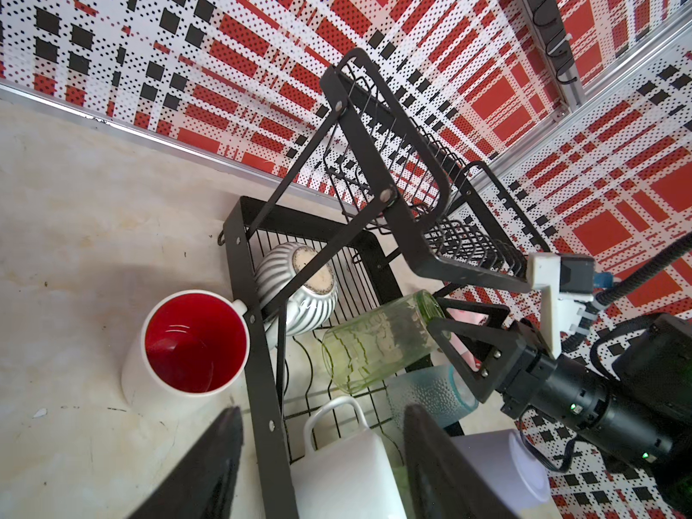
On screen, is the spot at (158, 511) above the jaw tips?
No
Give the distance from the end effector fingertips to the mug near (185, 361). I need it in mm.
Approximately 239 mm
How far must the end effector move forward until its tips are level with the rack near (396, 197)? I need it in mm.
Approximately 127 mm
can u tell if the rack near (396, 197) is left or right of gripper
Right
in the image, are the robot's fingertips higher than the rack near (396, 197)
No
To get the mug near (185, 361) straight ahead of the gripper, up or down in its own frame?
Down
